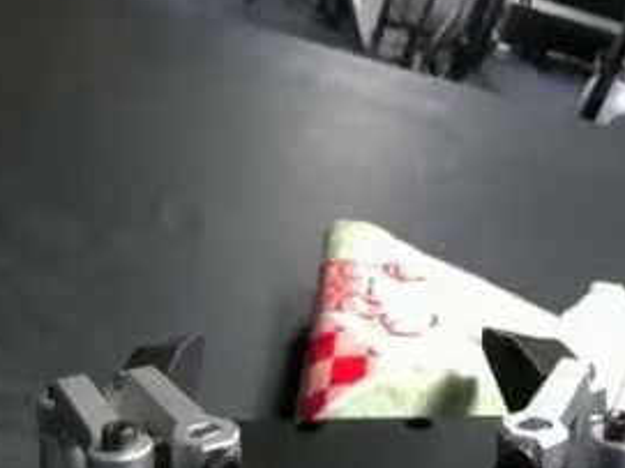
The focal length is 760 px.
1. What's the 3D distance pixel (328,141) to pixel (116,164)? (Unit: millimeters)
139 millimeters
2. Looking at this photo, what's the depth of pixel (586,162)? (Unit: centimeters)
54.3 centimeters
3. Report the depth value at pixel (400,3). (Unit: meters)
3.329 meters
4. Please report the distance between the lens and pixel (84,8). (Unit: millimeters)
507 millimeters
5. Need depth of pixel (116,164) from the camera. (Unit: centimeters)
35.9 centimeters
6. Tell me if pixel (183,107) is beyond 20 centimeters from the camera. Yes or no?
Yes
